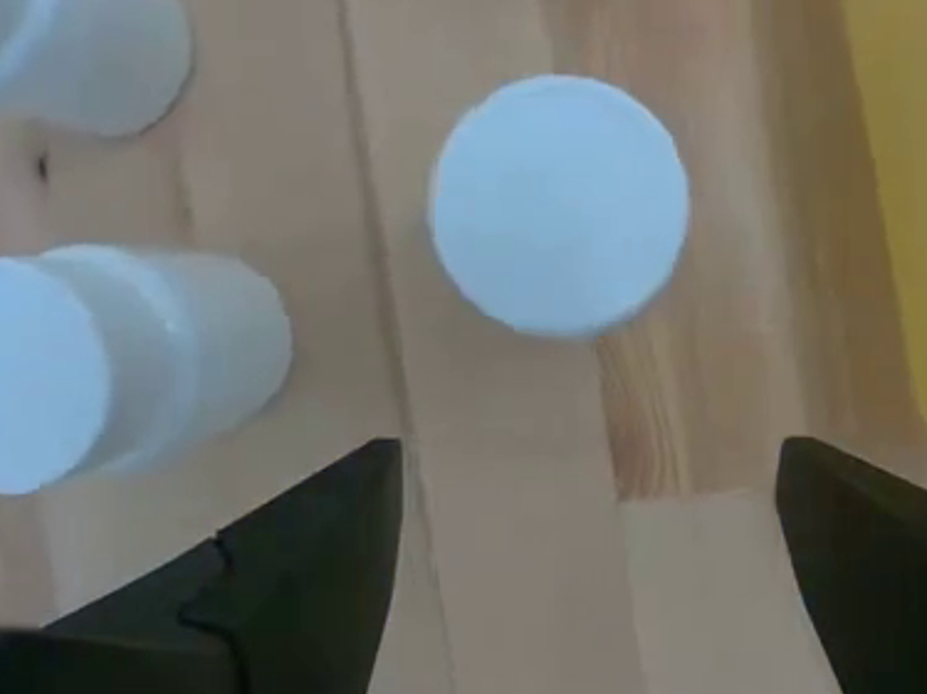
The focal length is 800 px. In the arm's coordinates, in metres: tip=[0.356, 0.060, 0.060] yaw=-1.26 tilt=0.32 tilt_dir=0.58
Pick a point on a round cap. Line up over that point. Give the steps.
Round cap: at (559, 193)
Where the gripper would land: (591, 394)
Error right in the picture ~ -0.005 m
Error up in the picture ~ 0.036 m
Picture right, in the arm's axes = (cos(yaw), sin(yaw)) = (cos(-1.26), sin(-1.26)) = (0.306, -0.952)
Picture up, in the arm's axes = (-sin(yaw), cos(yaw)) = (0.952, 0.306)
Move = error right * picture right + error up * picture up = -0.005 * (0.306, -0.952) + 0.036 * (0.952, 0.306) = (0.033, 0.016) m
Target = tip + move = (0.356, 0.060) + (0.033, 0.016) = (0.389, 0.076) m
Distance to move = sqrt(0.033**2 + 0.016**2) = 0.037 m
Lined up already (within 0.02 m)? 0.037 >= 0.02, so no
